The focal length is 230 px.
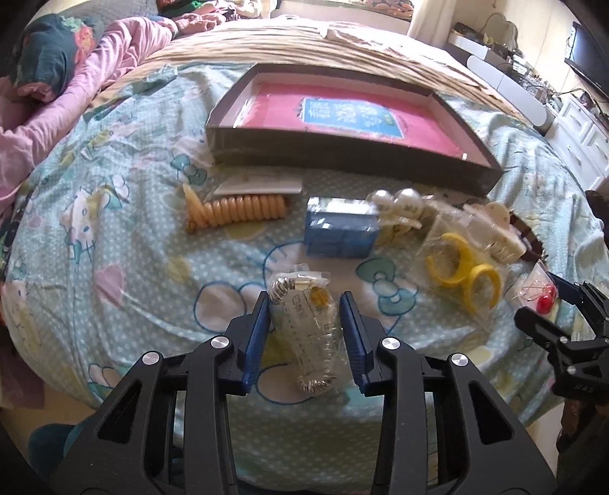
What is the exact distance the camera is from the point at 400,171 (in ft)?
0.64

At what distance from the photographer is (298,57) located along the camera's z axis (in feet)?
1.40

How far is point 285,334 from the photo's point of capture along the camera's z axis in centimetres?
10.4

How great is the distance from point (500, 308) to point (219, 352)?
19.4cm

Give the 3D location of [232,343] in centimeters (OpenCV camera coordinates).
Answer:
(-2.5, 3.4, 7.3)

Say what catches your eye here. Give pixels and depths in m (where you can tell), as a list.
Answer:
- white card (259, 187): 0.163 m
- blue box (339, 229): 0.130 m
- orange coil tie (236, 211)
- bag (463, 270): 0.135 m

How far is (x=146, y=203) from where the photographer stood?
0.16 metres

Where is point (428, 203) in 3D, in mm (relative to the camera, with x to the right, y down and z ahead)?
(93, -30, 156)

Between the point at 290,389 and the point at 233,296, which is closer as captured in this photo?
the point at 290,389

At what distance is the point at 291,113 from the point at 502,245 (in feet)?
0.86

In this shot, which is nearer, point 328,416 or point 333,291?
point 328,416

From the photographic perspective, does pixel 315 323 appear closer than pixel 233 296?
Yes

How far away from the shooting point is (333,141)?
170mm

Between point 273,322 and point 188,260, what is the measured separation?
7.3cm

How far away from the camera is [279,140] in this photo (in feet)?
0.56

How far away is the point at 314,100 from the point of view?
27.5cm

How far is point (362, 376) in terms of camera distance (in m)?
0.06

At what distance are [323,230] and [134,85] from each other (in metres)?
0.53
